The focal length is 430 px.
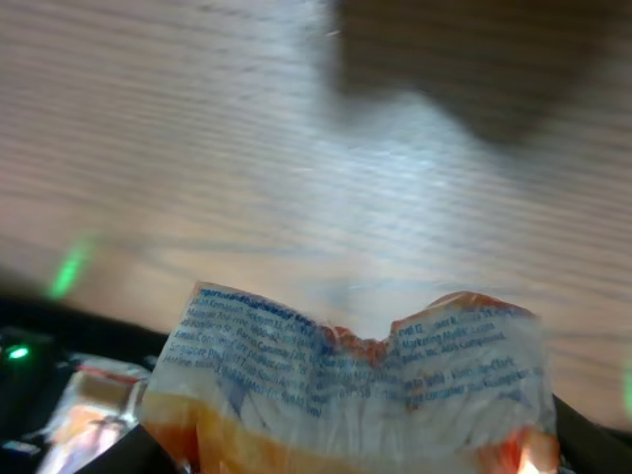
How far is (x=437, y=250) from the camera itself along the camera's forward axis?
0.148 metres

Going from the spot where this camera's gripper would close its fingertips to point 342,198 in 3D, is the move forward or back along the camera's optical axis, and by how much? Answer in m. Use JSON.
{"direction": "forward", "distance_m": 0.040}

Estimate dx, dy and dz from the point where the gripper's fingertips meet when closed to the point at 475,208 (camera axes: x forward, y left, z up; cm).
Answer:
(2.8, -4.1, 4.3)

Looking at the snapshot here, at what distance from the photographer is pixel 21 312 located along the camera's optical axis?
37.4 cm

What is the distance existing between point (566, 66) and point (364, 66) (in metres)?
0.040

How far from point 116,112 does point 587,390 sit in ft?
0.901

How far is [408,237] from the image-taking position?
0.145 m

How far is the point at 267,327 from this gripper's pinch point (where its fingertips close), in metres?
0.031

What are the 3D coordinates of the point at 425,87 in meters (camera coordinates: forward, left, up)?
(0.092, -0.024, 0.033)

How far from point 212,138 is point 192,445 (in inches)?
3.35

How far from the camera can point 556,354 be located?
0.668 ft

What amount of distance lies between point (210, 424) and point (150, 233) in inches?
5.61

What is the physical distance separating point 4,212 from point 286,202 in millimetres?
154

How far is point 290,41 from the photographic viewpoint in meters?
0.090

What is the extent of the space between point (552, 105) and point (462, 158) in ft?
0.081

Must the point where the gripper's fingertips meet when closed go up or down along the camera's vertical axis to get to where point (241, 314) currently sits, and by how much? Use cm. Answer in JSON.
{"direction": "up", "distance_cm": 2.1}

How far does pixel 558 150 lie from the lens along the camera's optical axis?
0.097 meters

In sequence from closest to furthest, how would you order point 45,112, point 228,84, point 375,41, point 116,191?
point 375,41 → point 228,84 → point 45,112 → point 116,191

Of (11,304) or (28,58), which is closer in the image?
(28,58)

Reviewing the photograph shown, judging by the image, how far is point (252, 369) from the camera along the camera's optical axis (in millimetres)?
69

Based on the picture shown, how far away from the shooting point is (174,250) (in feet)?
0.664

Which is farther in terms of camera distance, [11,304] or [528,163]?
[11,304]

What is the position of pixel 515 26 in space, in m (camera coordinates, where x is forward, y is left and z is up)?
(0.075, -0.037, 0.039)

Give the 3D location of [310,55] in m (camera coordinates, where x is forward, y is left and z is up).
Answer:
(0.092, 0.001, 0.039)

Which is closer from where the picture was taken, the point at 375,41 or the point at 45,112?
the point at 375,41

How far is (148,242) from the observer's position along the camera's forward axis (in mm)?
202

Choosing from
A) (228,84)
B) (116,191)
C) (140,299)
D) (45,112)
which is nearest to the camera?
(228,84)
